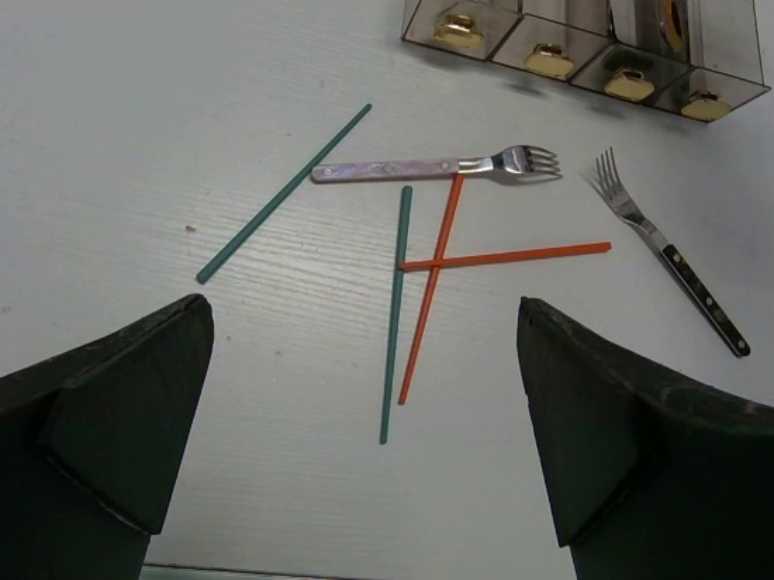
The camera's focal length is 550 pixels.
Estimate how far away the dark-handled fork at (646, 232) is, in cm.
47.1
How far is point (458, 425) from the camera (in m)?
0.394
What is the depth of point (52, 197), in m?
0.363
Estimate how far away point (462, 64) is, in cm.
47.1
